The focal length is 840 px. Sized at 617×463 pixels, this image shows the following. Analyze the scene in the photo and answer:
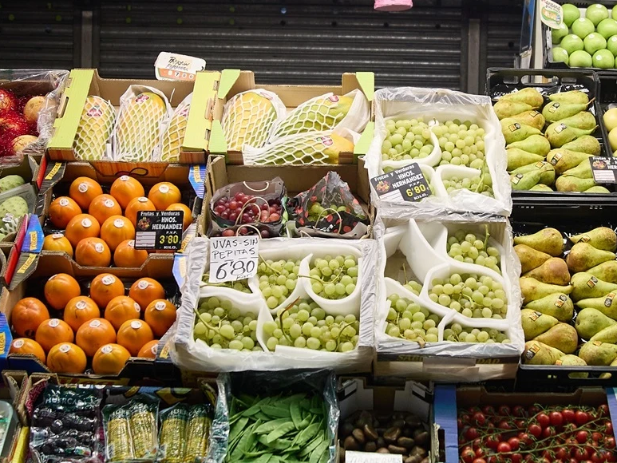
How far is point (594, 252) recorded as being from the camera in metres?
3.32

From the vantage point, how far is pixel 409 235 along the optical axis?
10.6 ft

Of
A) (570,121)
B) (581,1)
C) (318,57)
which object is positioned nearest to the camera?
(570,121)

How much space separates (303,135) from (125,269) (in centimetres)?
94

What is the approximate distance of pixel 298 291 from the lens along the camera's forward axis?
10.1 feet

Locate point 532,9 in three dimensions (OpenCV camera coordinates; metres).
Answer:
(1.39, -1.37, 4.97)

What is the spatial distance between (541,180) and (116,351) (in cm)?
188

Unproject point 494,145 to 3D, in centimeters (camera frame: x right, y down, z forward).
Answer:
(79, -36, 346)

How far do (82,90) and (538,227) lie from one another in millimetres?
2186

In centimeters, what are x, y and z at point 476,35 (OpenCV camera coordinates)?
(144, -168, 695)

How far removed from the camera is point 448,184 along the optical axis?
10.9 feet

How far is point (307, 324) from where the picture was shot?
9.81 feet

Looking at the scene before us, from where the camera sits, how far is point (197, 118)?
377 centimetres

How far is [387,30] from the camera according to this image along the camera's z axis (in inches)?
279

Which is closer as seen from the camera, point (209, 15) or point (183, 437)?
point (183, 437)

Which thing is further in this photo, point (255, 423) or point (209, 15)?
point (209, 15)

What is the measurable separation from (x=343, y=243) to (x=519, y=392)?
855 millimetres

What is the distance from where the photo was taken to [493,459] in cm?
285

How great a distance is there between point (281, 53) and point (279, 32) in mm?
184

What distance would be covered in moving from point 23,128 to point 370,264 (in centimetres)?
185

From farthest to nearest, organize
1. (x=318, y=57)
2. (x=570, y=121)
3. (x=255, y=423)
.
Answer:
(x=318, y=57)
(x=570, y=121)
(x=255, y=423)

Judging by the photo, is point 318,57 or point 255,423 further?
point 318,57

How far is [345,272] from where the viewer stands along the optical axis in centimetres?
315
